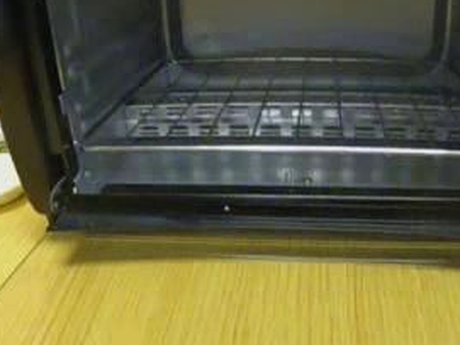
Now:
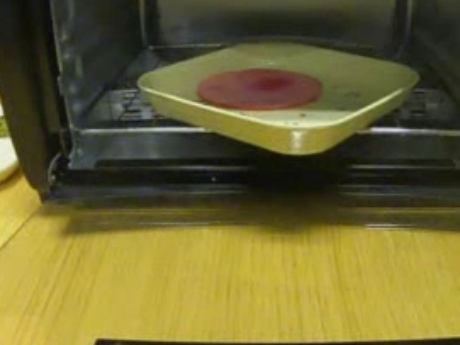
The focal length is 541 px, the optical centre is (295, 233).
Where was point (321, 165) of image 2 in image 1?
[344, 195]
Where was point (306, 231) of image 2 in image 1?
[326, 267]
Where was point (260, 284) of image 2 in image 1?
[270, 328]
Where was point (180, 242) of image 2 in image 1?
[190, 275]
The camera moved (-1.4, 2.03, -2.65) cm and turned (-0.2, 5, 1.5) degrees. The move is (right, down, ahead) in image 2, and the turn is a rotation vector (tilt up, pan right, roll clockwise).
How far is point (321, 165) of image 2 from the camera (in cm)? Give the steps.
Same point in image 1: (344, 195)
Lens distortion: too large to triangulate
Depth ≈ 30.6 cm
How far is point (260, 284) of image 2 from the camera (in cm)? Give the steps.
Same point in image 1: (270, 328)
Lens distortion: too large to triangulate
Depth ≈ 27.2 cm
